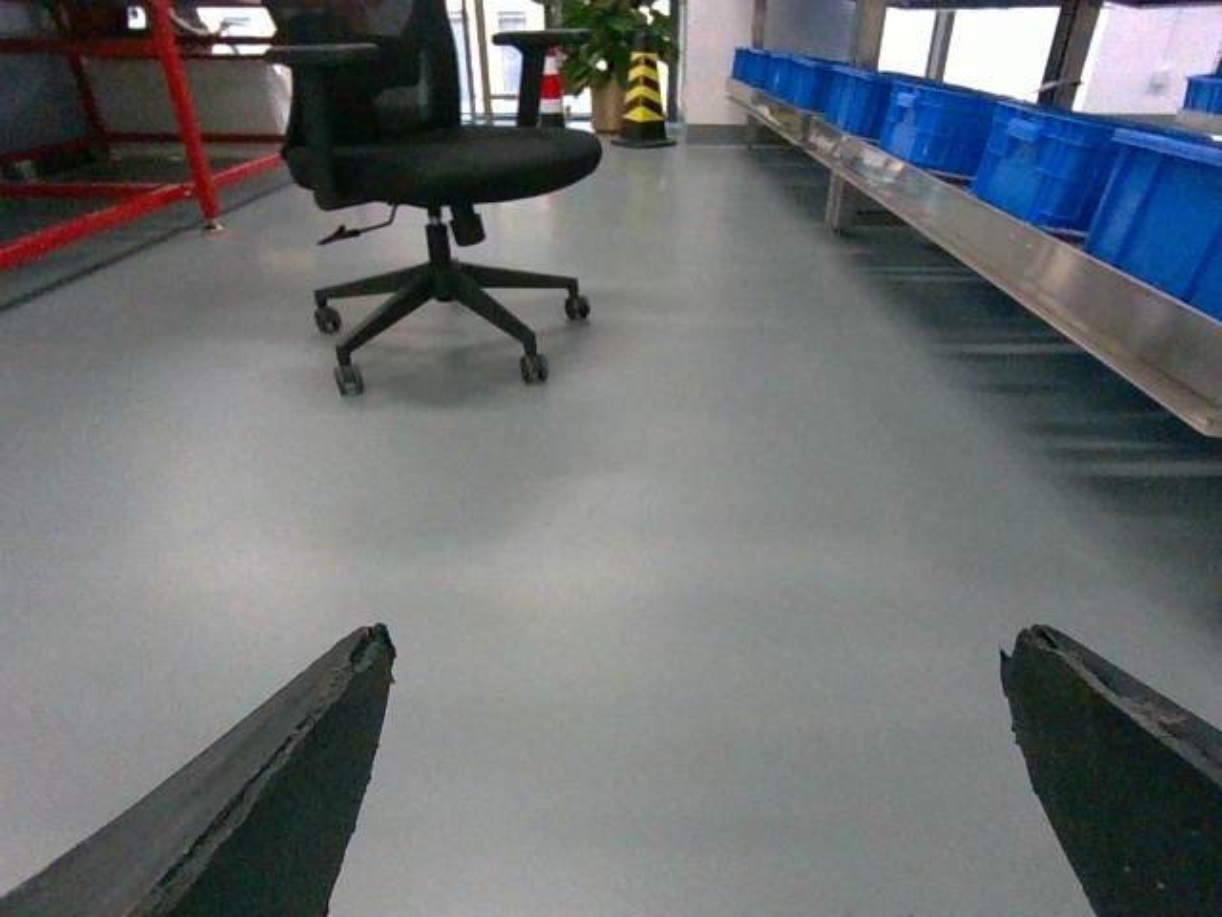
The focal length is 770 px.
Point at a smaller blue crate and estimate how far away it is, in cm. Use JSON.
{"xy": [1156, 228], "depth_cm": 92.8}
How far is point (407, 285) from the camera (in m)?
1.650
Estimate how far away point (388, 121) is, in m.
1.616
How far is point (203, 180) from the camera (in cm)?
254.6
